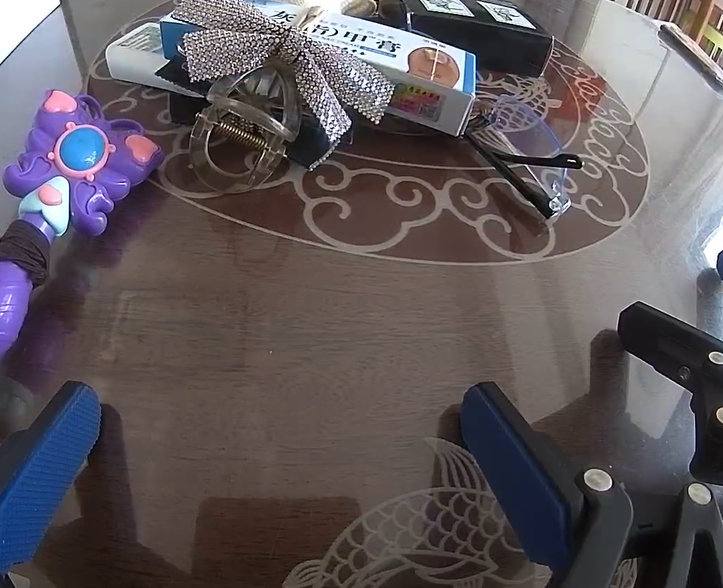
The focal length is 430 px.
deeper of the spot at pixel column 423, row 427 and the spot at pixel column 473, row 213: spot at pixel column 473, row 213
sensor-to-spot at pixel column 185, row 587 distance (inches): 3.3
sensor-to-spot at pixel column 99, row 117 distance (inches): 5.2
